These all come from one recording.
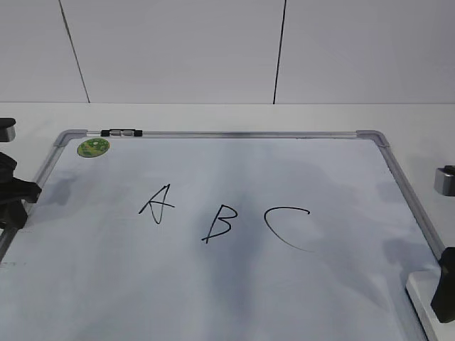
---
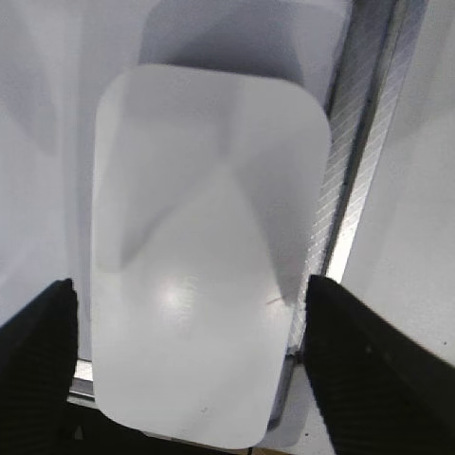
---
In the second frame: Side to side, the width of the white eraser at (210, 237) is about 61 mm.
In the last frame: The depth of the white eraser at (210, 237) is 129 mm.
